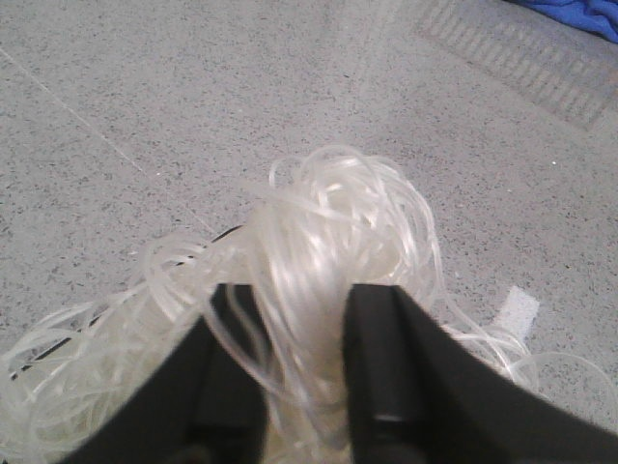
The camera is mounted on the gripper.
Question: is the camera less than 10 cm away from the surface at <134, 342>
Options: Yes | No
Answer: No

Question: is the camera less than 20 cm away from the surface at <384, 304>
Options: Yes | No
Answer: Yes

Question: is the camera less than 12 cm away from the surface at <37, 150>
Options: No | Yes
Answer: No

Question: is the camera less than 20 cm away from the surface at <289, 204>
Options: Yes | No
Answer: Yes

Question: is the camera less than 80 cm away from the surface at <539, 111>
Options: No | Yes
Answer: Yes

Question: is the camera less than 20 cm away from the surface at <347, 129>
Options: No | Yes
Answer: No

